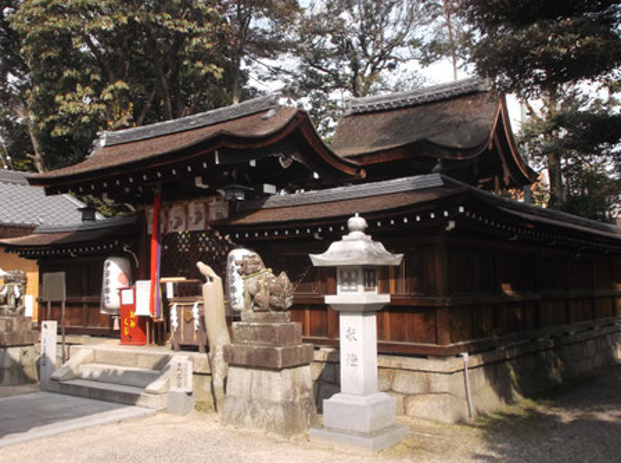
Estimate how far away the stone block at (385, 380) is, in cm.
957.8
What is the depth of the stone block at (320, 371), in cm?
1026.6
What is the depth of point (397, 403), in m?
9.31
